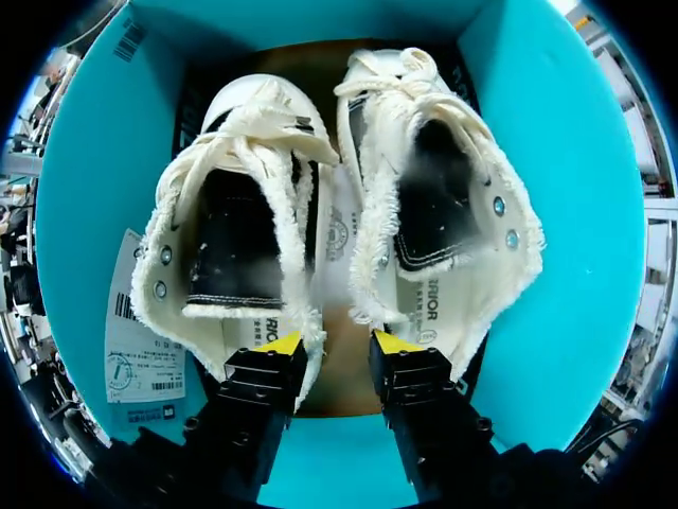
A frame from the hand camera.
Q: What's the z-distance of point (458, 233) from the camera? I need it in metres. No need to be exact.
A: approximately 0.09 m
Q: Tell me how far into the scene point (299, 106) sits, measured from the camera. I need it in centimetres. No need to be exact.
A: approximately 12 cm
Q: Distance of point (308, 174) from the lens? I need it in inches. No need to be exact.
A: approximately 5 in
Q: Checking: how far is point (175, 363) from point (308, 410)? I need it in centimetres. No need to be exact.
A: approximately 14 cm
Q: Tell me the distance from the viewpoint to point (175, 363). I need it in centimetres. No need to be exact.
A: approximately 12 cm
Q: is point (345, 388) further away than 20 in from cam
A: no
